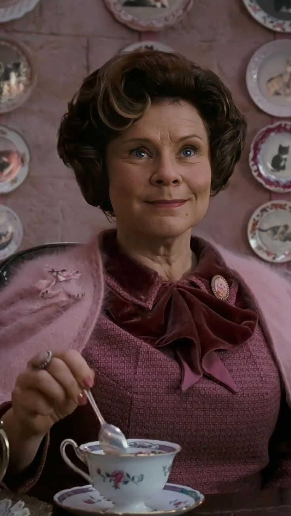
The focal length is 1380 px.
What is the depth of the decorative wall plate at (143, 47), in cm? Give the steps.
Endpoints: (120, 50), (173, 49)
Real size ≈ 10.1 cm
Apparent size = sqrt((173 - 120)^2 + (50 - 49)^2) = 53 px
Depth = focal length * real size / apparent size = 1380 * 10.1 / 53 = 263.0 cm
